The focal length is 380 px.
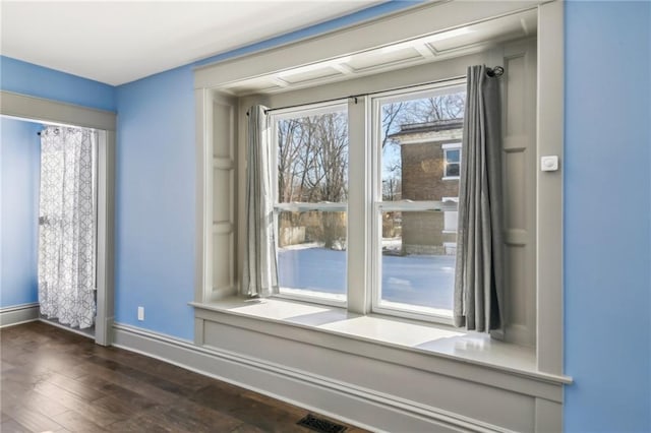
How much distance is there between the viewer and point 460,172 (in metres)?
2.30

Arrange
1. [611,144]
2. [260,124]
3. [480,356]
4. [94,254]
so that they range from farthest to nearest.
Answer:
[94,254]
[260,124]
[480,356]
[611,144]

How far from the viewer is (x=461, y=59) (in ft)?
8.02

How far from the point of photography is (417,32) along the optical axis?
2.16 meters

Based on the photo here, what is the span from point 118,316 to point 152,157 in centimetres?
163

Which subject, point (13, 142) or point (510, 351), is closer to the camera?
point (510, 351)

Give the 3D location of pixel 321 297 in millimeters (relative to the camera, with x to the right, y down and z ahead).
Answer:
(-29, 663, 3143)

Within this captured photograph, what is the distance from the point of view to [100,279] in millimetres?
3818

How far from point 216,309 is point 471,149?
222 cm

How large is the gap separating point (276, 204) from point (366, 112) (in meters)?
1.12

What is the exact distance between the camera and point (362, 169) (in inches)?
111

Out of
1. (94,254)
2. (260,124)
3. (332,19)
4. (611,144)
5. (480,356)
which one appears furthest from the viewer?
(94,254)

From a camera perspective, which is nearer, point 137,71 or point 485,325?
point 485,325

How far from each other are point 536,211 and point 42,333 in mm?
4878

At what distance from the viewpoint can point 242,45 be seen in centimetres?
290

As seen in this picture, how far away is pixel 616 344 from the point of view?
5.61 ft

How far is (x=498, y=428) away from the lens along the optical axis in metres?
1.99

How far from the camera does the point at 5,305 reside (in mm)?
4461

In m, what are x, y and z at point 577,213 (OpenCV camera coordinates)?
(1.18, -0.01, 1.79)

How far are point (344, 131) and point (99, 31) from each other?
1.86 metres

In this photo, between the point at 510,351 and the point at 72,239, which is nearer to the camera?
the point at 510,351

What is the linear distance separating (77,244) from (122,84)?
71.3 inches

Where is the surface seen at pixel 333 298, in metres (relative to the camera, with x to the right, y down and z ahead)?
(0.06, 0.66, 3.09)
